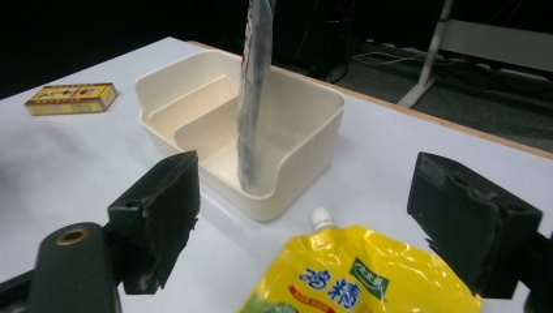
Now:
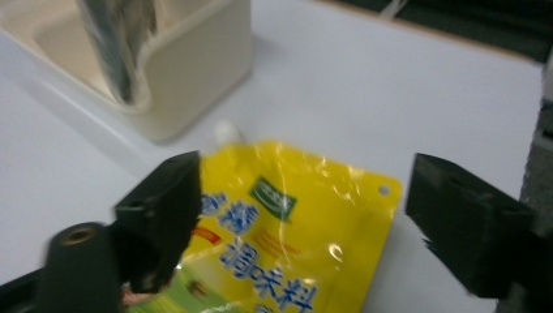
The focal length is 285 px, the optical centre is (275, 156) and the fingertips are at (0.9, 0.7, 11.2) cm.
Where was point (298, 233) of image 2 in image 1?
[396, 311]
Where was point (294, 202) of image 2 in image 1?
[387, 283]
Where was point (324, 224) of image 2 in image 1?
[416, 305]
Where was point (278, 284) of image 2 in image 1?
out of view
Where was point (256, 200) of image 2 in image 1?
[357, 279]
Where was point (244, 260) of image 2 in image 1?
out of view
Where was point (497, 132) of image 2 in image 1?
out of view
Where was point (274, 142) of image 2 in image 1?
[364, 228]
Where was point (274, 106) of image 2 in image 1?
[353, 194]
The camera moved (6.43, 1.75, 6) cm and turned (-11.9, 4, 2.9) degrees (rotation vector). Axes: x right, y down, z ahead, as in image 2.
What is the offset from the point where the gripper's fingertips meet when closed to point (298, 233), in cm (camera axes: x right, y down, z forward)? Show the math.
In image 1: (396, 311)
Lens distortion: small
With the camera's turn undone = (396, 311) rotated by (11.9, -4, -2.9) degrees = (370, 233)
Shift in x = 370 - 298 = 72 px
Pixels from centre = 370 - 275 = 95 px
Depth = (focal length · move right - pixels from centre · move ahead) / shift = (285 · 6.43 - 95 · 6) / 72 = (1832.55 - 570) / 72 = 1262.55 / 72 = 17.5 cm
Right of the camera = (x - centre x) · depth / focal length = (298 - 275) · 17.5 / 285 = 1.4 cm
Down from the camera = (y - centre y) · depth / focal length = (233 - 156) · 17.5 / 285 = 4.7 cm
From the fingertips = (right, down, depth) - fingertips = (1.4, 4.7, 17.5) - (0.9, 0.7, 11.2) = (0.5, 4.0, 6.3) cm
Between the fingers? no
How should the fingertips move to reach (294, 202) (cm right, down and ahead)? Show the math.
In image 1: (387, 283)
Lens distortion: small
With the camera's turn undone = (387, 283) rotated by (11.9, -4, -2.9) degrees = (363, 210)
Shift in x = 363 - 294 = 69 px
Pixels from centre = 363 - 275 = 88 px
Depth = (focal length · move right - pixels from centre · move ahead) / shift = (285 · 6.43 - 88 · 6) / 69 = (1832.55 - 528) / 69 = 1304.55 / 69 = 18.9 cm
Right of the camera = (x - centre x) · depth / focal length = (294 - 275) · 18.9 / 285 = 1.3 cm
Down from the camera = (y - centre y) · depth / focal length = (202 - 156) · 18.9 / 285 = 3.1 cm
From the fingertips = (right, down, depth) - fingertips = (1.3, 3.1, 18.9) - (0.9, 0.7, 11.2) = (0.4, 2.4, 7.7) cm
Between the fingers? no
